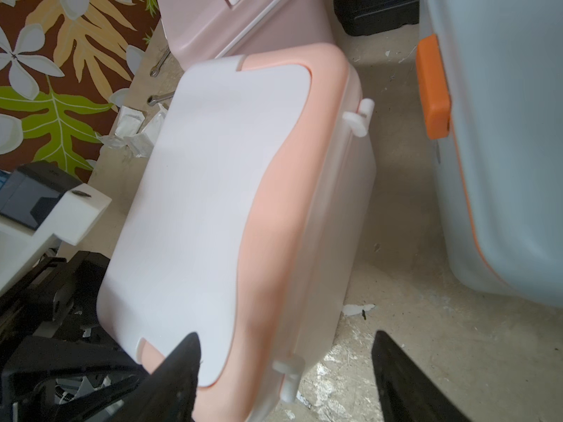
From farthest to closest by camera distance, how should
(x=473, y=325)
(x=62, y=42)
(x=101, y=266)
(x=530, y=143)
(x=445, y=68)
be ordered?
(x=62, y=42)
(x=101, y=266)
(x=473, y=325)
(x=445, y=68)
(x=530, y=143)

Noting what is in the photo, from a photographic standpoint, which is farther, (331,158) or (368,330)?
(368,330)

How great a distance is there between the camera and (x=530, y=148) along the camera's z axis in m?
0.083

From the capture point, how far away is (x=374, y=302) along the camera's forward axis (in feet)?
0.762

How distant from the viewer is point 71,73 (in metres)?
0.569

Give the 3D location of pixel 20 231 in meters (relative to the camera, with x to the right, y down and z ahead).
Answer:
(-0.155, 0.012, 0.142)

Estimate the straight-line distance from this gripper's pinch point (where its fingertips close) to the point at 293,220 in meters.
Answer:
0.053

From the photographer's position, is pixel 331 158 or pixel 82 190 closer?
pixel 331 158

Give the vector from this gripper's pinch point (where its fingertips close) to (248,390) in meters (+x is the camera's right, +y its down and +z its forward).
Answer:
(-0.018, 0.031, 0.021)

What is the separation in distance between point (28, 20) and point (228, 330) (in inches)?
29.76

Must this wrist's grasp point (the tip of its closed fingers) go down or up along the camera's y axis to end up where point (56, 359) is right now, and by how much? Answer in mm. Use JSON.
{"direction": "down", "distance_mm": 27}

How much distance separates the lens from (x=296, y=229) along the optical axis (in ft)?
0.402

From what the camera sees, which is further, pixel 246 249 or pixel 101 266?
pixel 101 266

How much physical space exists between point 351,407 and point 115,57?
0.853 metres

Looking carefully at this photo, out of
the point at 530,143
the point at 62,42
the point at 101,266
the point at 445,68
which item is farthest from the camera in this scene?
the point at 62,42

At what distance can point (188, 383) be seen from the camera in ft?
0.278

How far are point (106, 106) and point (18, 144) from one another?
0.203 meters

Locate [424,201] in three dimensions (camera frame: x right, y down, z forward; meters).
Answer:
(0.141, -0.009, 0.234)

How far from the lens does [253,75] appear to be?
0.526ft

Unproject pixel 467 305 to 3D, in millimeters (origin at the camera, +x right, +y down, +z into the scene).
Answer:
(157, 75, 199)

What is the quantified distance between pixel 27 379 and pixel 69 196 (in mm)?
93

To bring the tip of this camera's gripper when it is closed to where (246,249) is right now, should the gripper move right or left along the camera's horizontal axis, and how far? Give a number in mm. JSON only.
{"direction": "left", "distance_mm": 21}

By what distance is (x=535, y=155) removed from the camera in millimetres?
82

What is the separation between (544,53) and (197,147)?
0.586ft

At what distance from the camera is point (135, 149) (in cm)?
47.1

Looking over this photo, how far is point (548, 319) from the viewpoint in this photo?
176 millimetres

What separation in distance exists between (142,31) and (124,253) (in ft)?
2.457
